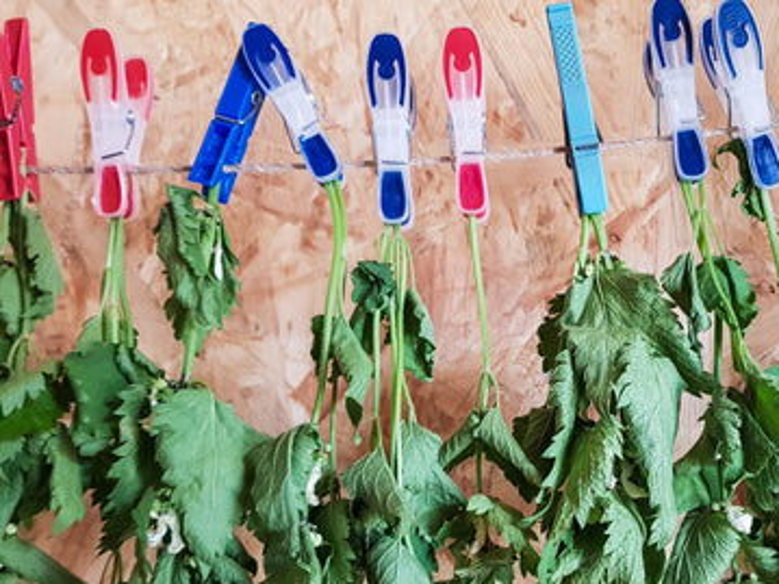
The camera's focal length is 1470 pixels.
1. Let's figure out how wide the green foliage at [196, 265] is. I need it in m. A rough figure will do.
0.03 meters
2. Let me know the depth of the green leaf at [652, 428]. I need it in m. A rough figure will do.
0.54 meters
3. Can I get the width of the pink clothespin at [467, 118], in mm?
13 millimeters
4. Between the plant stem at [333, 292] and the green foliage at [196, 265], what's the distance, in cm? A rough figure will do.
5 centimeters
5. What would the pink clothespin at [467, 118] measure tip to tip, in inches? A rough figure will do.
3 inches
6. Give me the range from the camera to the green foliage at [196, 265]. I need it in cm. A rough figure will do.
56 centimeters
